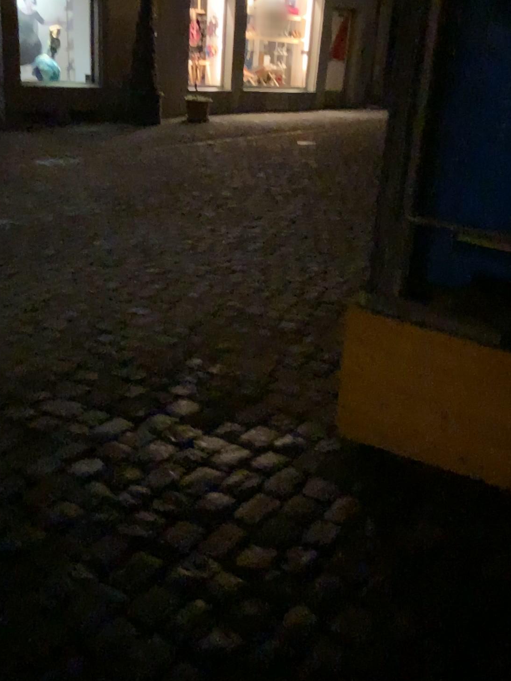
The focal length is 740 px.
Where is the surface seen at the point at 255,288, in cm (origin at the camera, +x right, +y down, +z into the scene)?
(0, -31, 440)

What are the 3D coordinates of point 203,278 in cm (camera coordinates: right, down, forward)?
(-33, -39, 460)

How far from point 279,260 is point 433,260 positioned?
2541 mm

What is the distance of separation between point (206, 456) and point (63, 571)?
71 centimetres

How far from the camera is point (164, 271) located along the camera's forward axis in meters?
4.73

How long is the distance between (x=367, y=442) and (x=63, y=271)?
276 cm

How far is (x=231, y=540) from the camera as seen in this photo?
86.2 inches

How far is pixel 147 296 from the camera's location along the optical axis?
429 centimetres

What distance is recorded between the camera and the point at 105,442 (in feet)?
8.99

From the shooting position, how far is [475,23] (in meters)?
2.21

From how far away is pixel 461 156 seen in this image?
231 cm

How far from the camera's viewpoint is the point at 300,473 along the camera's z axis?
2.53 m

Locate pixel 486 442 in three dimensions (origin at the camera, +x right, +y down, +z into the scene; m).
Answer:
(0.73, 0.32, 2.33)

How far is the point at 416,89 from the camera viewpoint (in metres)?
2.25

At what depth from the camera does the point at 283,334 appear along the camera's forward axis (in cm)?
372
